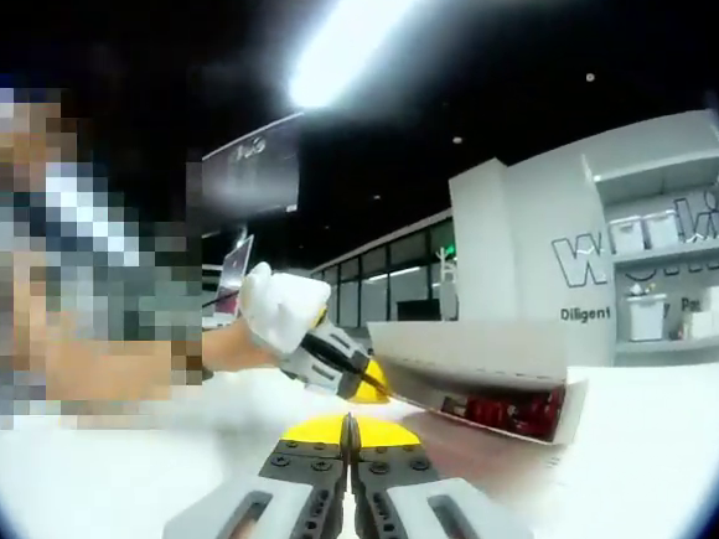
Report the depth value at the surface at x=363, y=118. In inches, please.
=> roughly 81.2 inches
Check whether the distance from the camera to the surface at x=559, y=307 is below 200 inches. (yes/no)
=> yes
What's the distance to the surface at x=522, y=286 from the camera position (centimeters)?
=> roughly 223.1 centimeters
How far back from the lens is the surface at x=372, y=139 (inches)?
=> roughly 92.4 inches
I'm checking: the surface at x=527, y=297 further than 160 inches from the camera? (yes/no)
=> no
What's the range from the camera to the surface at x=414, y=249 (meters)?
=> roughly 4.332 meters
